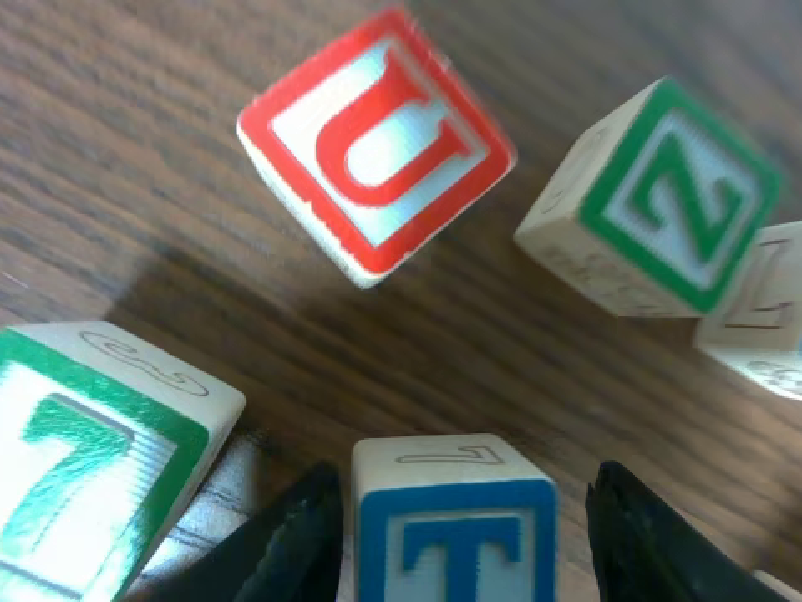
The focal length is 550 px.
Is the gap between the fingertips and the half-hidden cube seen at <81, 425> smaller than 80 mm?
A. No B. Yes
B.
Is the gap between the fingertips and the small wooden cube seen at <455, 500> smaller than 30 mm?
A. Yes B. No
A.
